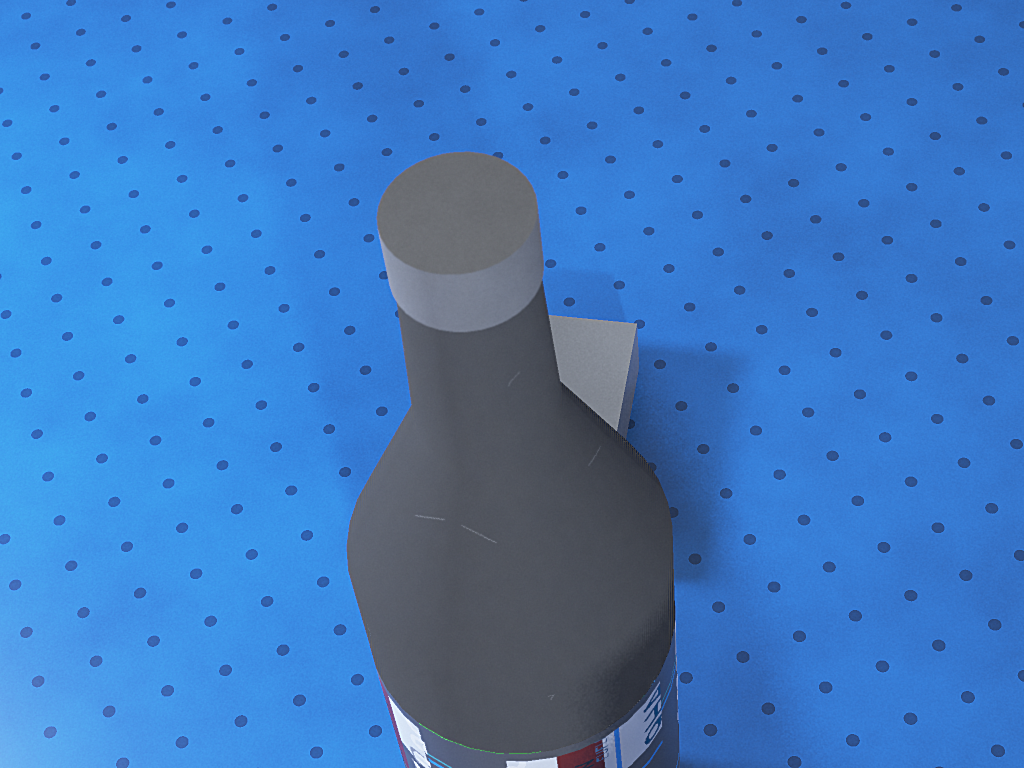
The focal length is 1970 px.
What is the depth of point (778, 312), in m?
0.721
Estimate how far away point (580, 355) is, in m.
0.685
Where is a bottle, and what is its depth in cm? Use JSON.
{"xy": [506, 510], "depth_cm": 41.1}
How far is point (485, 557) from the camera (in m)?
0.417
